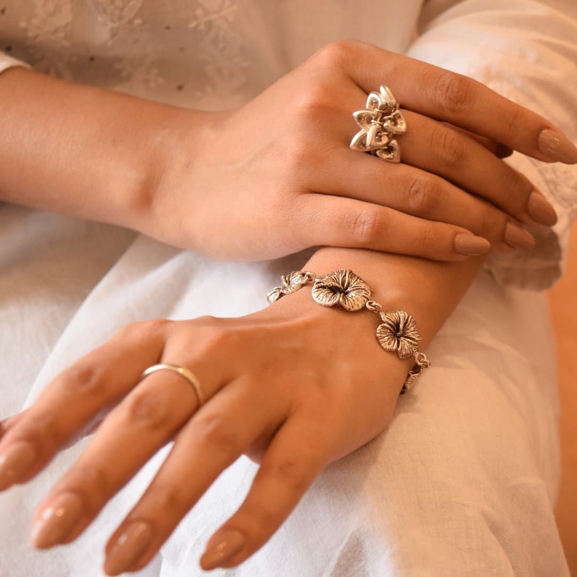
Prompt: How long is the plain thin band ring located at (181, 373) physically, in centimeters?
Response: 2cm

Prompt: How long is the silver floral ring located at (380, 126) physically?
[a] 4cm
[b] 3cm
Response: [b] 3cm

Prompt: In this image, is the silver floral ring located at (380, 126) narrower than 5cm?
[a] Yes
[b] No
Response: [a] Yes

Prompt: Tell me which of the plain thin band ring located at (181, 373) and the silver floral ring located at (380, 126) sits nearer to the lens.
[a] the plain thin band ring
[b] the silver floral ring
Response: [a] the plain thin band ring

